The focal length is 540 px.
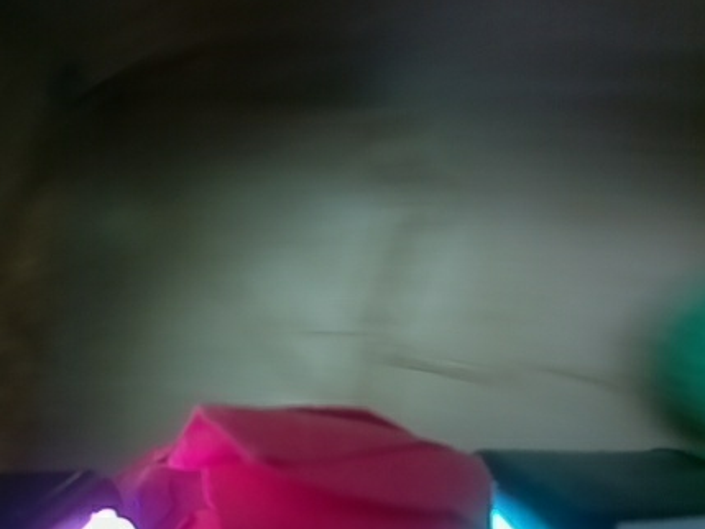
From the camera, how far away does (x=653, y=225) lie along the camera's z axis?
6.53 inches

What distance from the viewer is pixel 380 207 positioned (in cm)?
16.6

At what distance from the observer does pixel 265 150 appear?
0.548ft

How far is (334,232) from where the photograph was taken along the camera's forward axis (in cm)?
16.5

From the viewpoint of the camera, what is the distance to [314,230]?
164 millimetres

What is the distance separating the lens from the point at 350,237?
164 millimetres

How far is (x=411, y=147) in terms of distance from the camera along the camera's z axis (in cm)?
16.9

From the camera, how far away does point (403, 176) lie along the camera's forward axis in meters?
0.17
